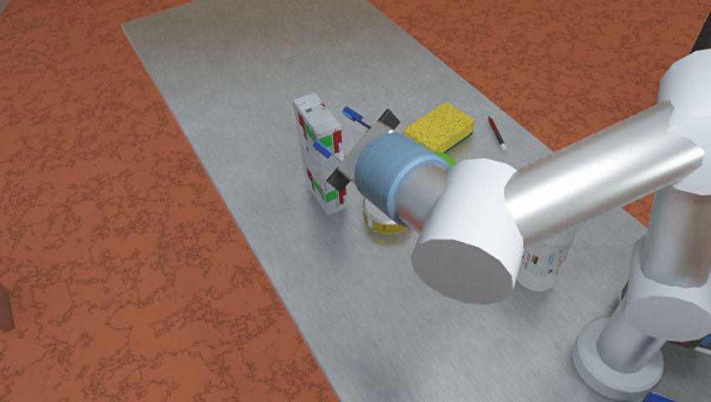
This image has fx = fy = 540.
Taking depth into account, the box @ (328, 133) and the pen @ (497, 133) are 38.4 centimetres apart.
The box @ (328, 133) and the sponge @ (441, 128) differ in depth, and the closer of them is the box.
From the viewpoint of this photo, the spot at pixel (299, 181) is 97.0 centimetres away.
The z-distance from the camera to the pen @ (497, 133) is 101.7 centimetres.
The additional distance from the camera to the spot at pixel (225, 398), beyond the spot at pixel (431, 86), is 54.5 centimetres.
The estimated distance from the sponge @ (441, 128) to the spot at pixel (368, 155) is 51.8 centimetres.
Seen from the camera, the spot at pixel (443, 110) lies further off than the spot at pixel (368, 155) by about 52.3 centimetres.
